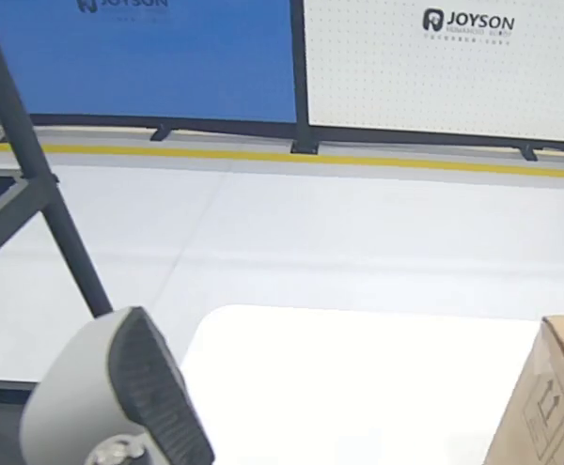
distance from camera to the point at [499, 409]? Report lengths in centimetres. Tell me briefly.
The distance between the lens and the point at [499, 409] is 34.0 cm.

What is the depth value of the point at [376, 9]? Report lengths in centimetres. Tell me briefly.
The depth of the point at [376, 9] is 206.6 cm.

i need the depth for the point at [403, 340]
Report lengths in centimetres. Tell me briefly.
The point at [403, 340] sits 41.9 cm from the camera.

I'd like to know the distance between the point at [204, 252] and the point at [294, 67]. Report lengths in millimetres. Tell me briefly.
The point at [204, 252] and the point at [294, 67] are 1039 mm apart.

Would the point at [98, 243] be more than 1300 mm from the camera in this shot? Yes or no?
Yes.

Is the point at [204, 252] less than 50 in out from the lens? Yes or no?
No.

